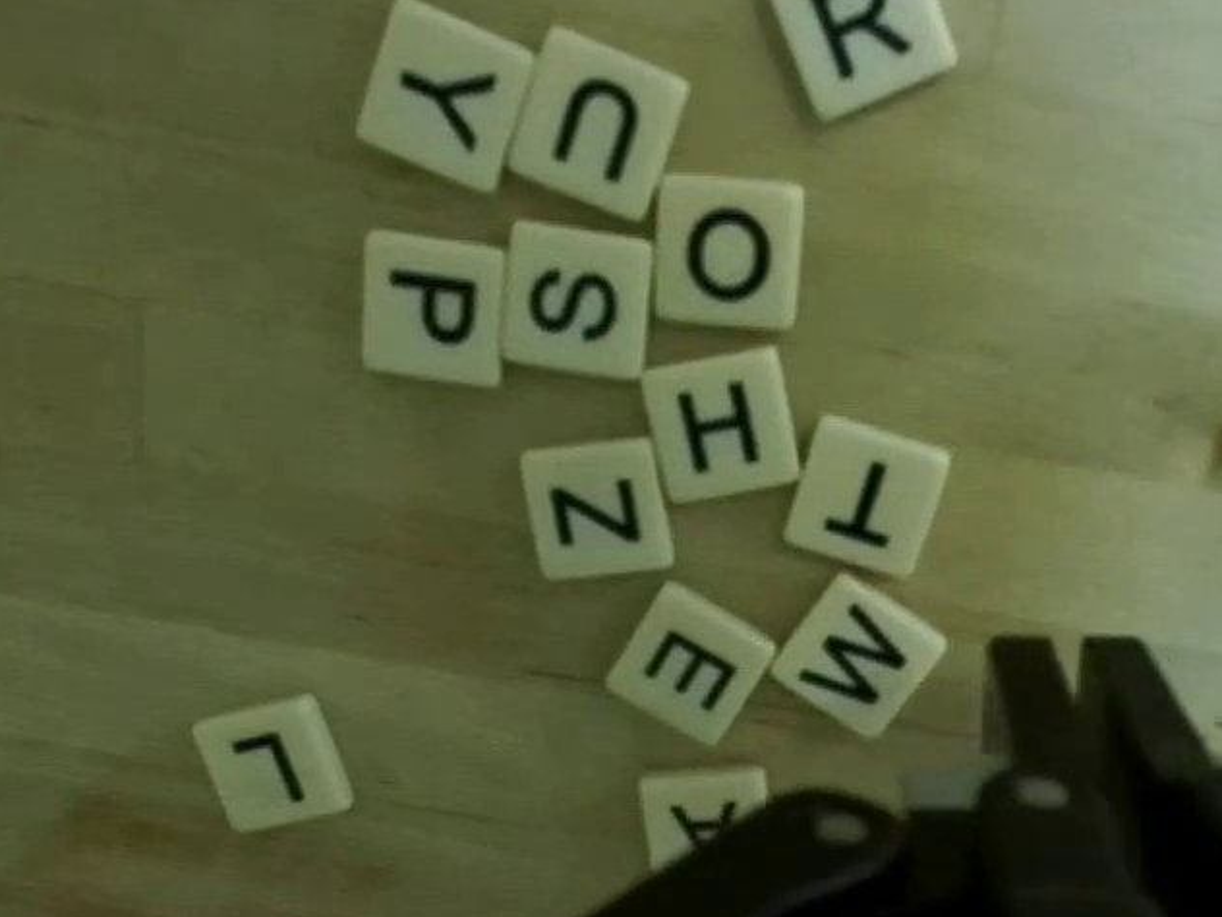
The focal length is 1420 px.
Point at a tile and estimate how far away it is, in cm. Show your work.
Pixel: (449, 78)
Edge pixels: (415, 164), (475, 25)
Size in the image = sqrt((475 - 415)^2 + (164 - 25)^2) = 151 px
Physical size ≈ 1.9 cm
Distance from the camera = focal length * physical size / size in the image = 1420 * 1.9 / 151 = 17.9 cm
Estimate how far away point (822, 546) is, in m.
0.196
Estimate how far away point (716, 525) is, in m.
0.200
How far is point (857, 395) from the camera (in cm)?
19.3
